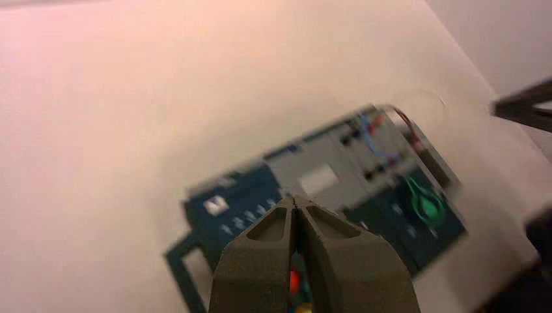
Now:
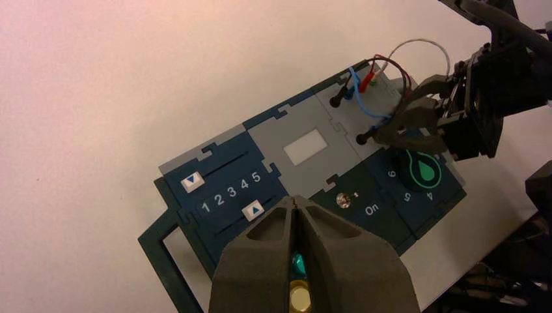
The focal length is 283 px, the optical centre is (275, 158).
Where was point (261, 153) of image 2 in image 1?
[277, 183]
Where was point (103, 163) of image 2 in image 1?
[130, 185]
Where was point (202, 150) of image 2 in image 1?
[224, 177]
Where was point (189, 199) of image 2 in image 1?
[211, 220]
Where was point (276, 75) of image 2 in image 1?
[291, 114]
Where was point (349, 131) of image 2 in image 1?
[358, 168]
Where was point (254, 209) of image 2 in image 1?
hidden
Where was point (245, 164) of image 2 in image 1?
[263, 192]
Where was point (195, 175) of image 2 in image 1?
[218, 198]
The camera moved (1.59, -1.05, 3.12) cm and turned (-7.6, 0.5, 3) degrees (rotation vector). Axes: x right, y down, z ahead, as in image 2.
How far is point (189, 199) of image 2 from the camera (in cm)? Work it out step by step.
In image 1: (211, 220)
Lens distortion: small
Without the rotation = (211, 220) rotated by (7.6, -0.5, -3) degrees = (212, 185)
Shift in x = 212 - 189 = 23 px
Pixels from centre = 212 - 275 = -63 px
Depth = (focal length * move right - pixels from centre * move ahead) / shift = (283 * 1.59 - (-63) * 3.12) / 23 = (449.97 - (-196.56)) / 23 = 646.53 / 23 = 28.1 cm
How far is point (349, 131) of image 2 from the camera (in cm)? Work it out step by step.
In image 1: (358, 168)
Lens distortion: small
Without the rotation = (358, 168) rotated by (7.6, -0.5, -3) degrees = (355, 126)
Shift in x = 355 - 349 = 6 px, too small to triangulate
Depth ~ 34.2 cm
